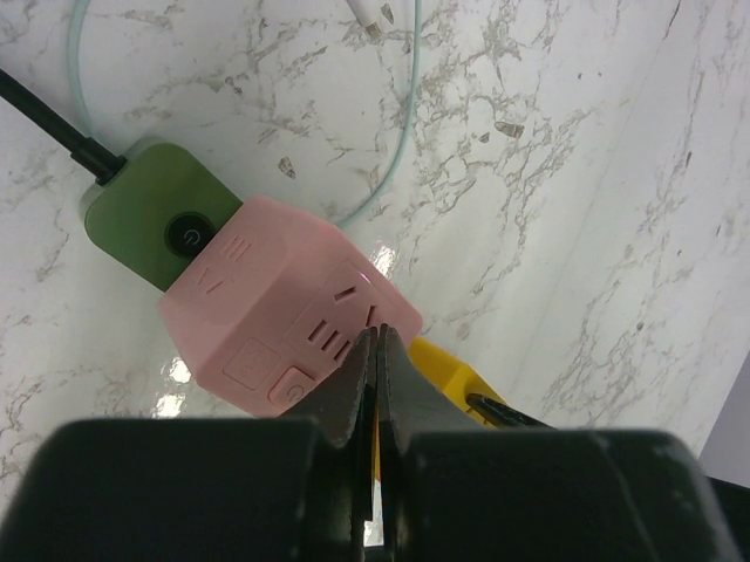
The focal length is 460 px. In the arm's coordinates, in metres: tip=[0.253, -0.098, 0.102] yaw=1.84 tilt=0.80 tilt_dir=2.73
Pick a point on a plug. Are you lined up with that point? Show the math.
Plug: pixel (266, 310)
Spot straight below the gripper: (273, 273)
Gap right in the image ≈ -0.033 m
Gap up in the image ≈ 0.014 m, ignoring height (the point only appears below the landing spot because of the viewpoint)
Image right, in the arm's axes = (cos(yaw), sin(yaw)) = (cos(1.84), sin(1.84)) = (-0.266, 0.964)
Image up, in the arm's axes = (-sin(yaw), cos(yaw)) = (-0.964, -0.266)
Move = gap right × image right + gap up × image up = -0.033 × (-0.266, 0.964) + 0.014 × (-0.964, -0.266) = (-0.005, -0.036) m
New position = tip + move = (0.253, -0.098) + (-0.005, -0.036) = (0.248, -0.134) m
Length of the move = √((-0.005)² + (-0.036)²) = 0.036 m
Lined up (within 0.02 m)? 0.036 ≥ 0.02, so no
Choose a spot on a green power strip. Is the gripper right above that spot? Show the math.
Green power strip: pixel (165, 205)
Spot straight below the gripper: (273, 273)
Gap right in the image ≈ -0.049 m
Gap up in the image ≈ 0.040 m
Image right, in the arm's axes = (cos(yaw), sin(yaw)) = (cos(1.84), sin(1.84)) = (-0.266, 0.964)
Image up, in the arm's axes = (-sin(yaw), cos(yaw)) = (-0.964, -0.266)
Move = gap right × image right + gap up × image up = -0.049 × (-0.266, 0.964) + 0.040 × (-0.964, -0.266) = (-0.026, -0.058) m
New position = tip + move = (0.253, -0.098) + (-0.026, -0.058) = (0.227, -0.156) m
Length of the move = √((-0.026)² + (-0.058)²) = 0.064 m
Lined up (within 0.02 m)? 0.064 ≥ 0.02, so no
